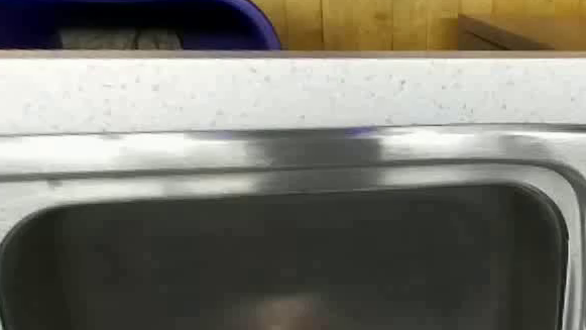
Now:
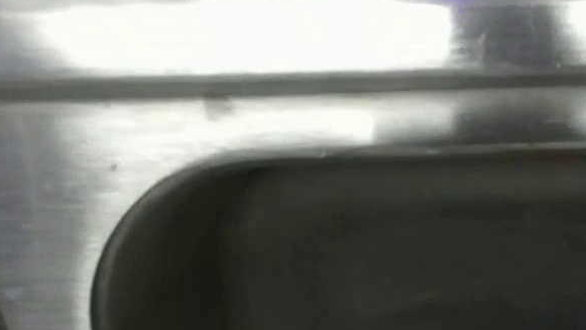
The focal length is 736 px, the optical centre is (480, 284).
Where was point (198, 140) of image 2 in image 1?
[44, 198]
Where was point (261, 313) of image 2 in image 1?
[79, 274]
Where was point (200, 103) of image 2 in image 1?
[45, 182]
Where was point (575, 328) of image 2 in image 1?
[277, 274]
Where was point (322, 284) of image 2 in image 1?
[117, 255]
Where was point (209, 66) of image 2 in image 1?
[47, 169]
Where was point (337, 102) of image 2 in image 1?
[109, 182]
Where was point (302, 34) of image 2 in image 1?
[90, 156]
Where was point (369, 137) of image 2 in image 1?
[126, 196]
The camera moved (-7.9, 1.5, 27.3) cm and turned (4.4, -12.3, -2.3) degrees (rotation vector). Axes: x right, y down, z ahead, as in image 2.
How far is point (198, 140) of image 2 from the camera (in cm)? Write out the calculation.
In image 1: (44, 198)
Lens distortion: small
Corrected for the turn = (44, 198) rotated by (-4.4, 12.3, 2.3) degrees = (240, 248)
Shift in y = 248 - 140 = 108 px
Pixels from centre = 248 - 284 = -36 px
Depth = (focal length × move down - pixels from centre × move ahead) / shift = (736 × 1.5 - (-36) × 27.3) / 108 = (1104 - (-982.8)) / 108 = 2086.8 / 108 = 19.3 cm
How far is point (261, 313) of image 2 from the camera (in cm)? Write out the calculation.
In image 1: (79, 274)
Lens distortion: small
Corrected for the turn = (79, 274) rotated by (-4.4, 12.3, 2.3) degrees = (264, 317)
Shift in y = 317 - 313 = 4 px, too small to triangulate
Depth by eye ≈ 31.8 cm
